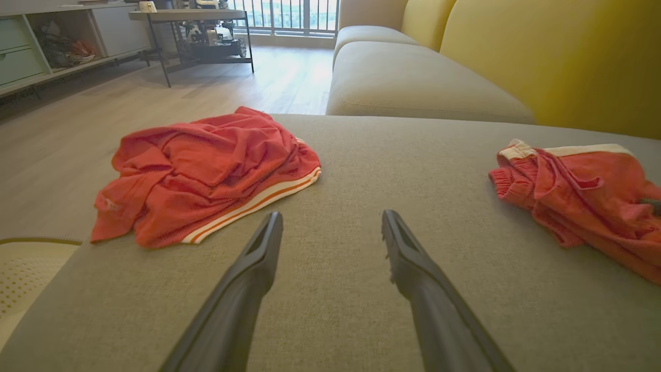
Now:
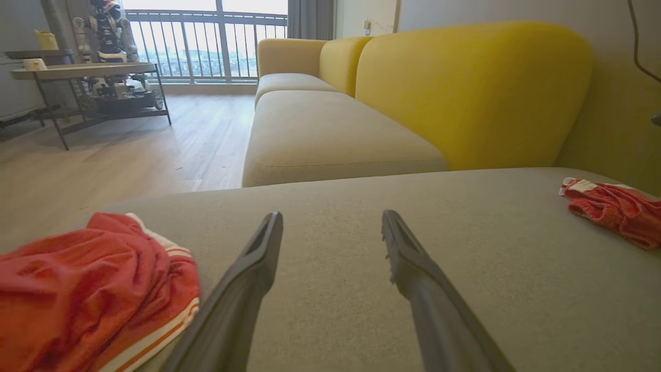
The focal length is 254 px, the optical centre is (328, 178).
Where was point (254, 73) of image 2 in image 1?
[332, 27]
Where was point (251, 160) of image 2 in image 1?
[337, 99]
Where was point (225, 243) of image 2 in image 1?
[332, 142]
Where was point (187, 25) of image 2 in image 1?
out of view
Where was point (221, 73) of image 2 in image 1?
[300, 26]
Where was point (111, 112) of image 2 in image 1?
[203, 58]
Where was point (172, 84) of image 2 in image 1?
[254, 34]
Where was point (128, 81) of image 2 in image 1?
[218, 29]
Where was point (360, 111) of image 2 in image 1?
[444, 65]
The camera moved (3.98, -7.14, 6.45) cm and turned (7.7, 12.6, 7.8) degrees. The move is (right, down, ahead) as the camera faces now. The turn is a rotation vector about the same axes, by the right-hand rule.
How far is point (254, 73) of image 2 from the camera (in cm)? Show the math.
Match in image 1: (332, 27)
Lens distortion: small
With the camera's turn undone = (332, 27) rotated by (-7.7, -12.6, -7.8) degrees = (259, 71)
Disparity in x = 259 - 254 = 5 px, too small to triangulate
Estimated depth ~ 315.7 cm
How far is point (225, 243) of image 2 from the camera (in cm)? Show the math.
Match in image 1: (332, 142)
Lens distortion: small
With the camera's turn undone = (332, 142) rotated by (-7.7, -12.6, -7.8) degrees = (273, 180)
Disparity in y = 180 - 243 = -63 px
Pixels from centre = 180 - 178 = 2 px
Depth = (focal length * move down - pixels from centre * move ahead) / disparity = (254 * (-7.14) - 2 * 6.45) / (-63) = (-1813.56 - 12.9) / (-63) = -1826.46 / (-63) = 29.0 cm
